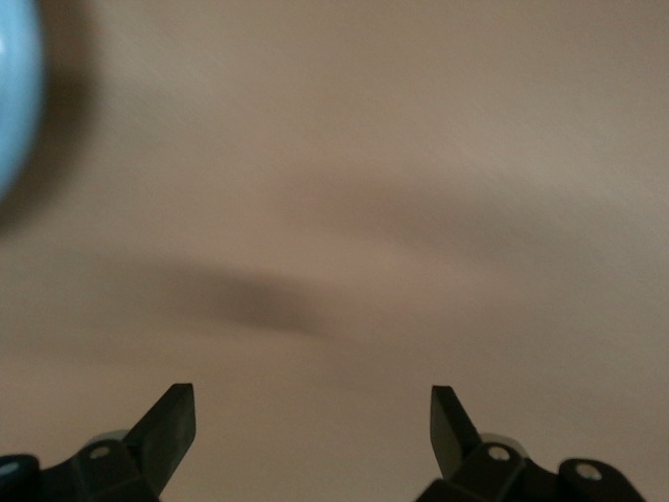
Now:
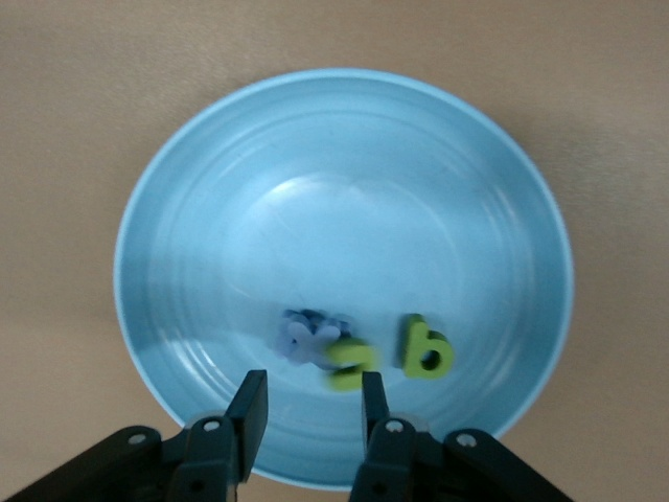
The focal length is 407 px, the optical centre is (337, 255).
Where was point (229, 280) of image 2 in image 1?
out of view
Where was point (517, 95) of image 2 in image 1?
out of view
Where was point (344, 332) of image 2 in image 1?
out of view
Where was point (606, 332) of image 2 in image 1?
[150, 85]
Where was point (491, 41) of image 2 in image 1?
out of view
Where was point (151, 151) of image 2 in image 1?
out of view
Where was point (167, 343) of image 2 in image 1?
out of view
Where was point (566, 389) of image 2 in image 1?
[125, 160]
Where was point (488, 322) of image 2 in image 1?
out of view
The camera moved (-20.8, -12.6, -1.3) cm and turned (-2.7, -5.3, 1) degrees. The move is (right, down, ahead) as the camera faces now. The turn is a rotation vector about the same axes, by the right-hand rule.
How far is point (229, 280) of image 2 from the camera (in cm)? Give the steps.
Same point in image 1: out of view, so can't triangulate
Depth by eye ≈ 19.7 cm
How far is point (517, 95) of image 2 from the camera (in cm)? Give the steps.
Same point in image 1: out of view, so can't triangulate
Depth by eye ≈ 17.2 cm
